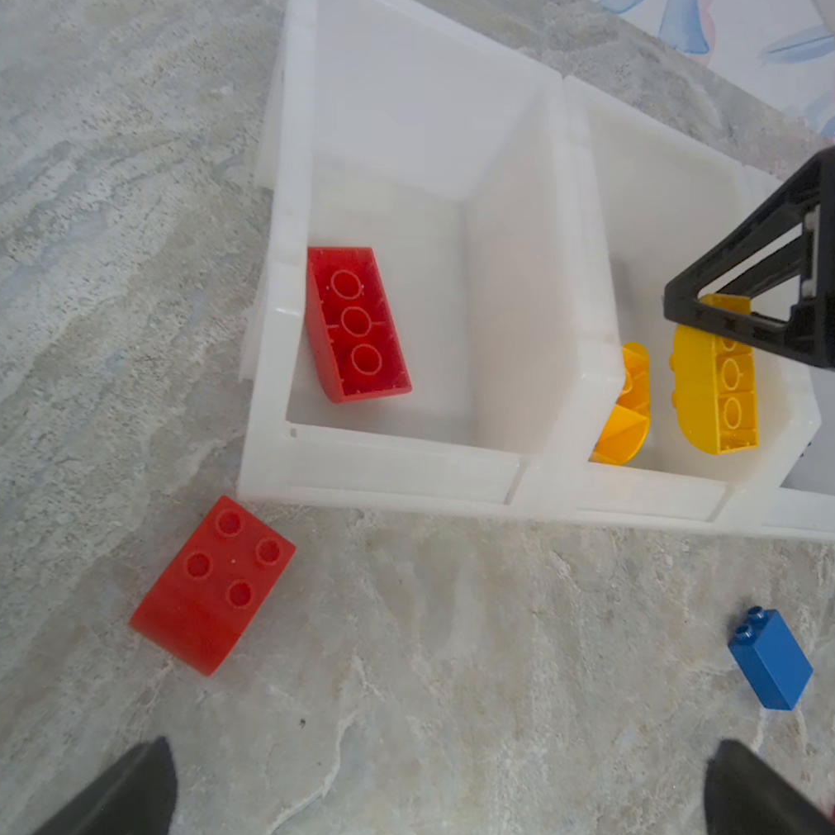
Q: Suppose a gust pushed the red lego at [206, 596] leftward in the camera's view. Would that bring it nearer to the binned blue brick at [773, 661] side to side?
A: no
Q: Would moving the red lego at [206, 596] a bit to the left, as the camera sees it, bring it sideways closer to the binned blue brick at [773, 661]?
A: no
Q: If a sonar at the camera pinged, whose echo would come back last, the binned blue brick at [773, 661] or the red lego at [206, 596]?
A: the binned blue brick
